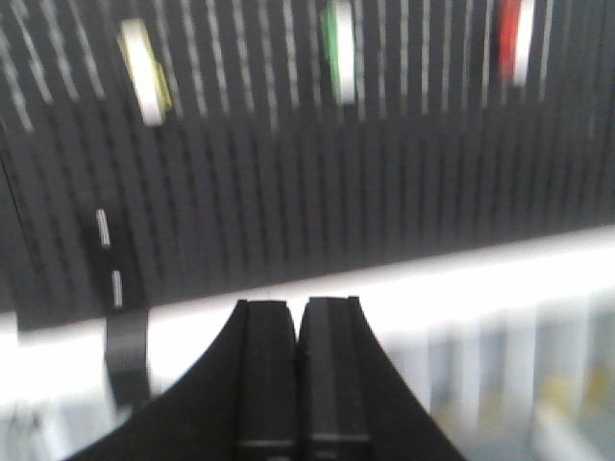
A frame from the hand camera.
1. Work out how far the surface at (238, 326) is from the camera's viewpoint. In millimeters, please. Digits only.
99
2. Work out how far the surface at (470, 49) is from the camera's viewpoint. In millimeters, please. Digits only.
348
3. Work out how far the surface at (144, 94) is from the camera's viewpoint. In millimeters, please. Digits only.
306
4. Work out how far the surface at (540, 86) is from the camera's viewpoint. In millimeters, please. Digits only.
369
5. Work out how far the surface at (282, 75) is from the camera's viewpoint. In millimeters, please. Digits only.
330
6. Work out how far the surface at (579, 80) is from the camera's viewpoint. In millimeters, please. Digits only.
375
